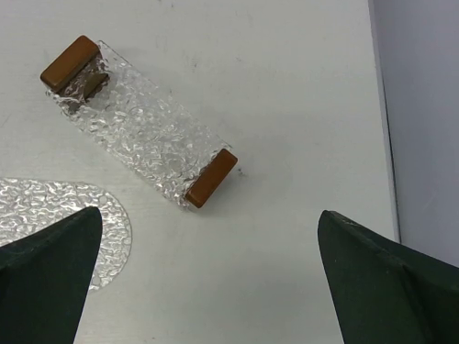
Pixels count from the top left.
jaw tip to the brown end block located at x=216, y=172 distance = 7 in.
